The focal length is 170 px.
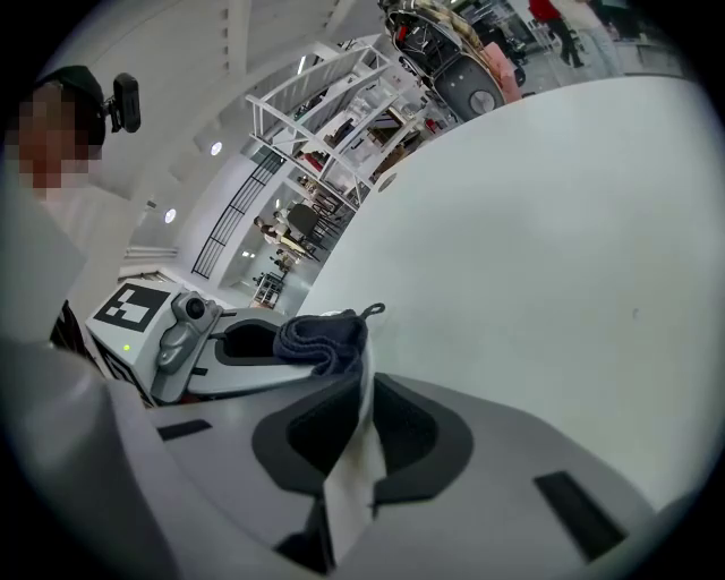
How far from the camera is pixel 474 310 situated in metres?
0.10

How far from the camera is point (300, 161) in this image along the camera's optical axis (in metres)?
1.75

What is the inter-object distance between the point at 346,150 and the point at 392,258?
1839 mm

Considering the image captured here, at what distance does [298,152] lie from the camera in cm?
171.2

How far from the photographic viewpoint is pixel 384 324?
0.16 meters

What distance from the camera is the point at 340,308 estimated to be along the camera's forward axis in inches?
9.84

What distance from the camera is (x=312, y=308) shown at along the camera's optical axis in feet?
1.13

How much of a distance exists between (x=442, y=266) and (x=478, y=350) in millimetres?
79

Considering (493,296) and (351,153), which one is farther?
(351,153)

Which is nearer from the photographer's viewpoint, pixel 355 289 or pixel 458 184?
pixel 458 184

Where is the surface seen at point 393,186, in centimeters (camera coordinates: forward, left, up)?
(31.9, -5.9, 21.2)

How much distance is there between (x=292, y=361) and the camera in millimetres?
110

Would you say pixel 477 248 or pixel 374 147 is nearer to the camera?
pixel 477 248

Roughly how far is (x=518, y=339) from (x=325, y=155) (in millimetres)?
2254

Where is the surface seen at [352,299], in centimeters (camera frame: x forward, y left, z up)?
(23.5, 1.7, -1.5)

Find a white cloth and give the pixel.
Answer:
(354, 465)

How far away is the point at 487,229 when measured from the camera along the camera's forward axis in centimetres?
11.8

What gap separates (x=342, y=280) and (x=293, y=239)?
9.319 ft
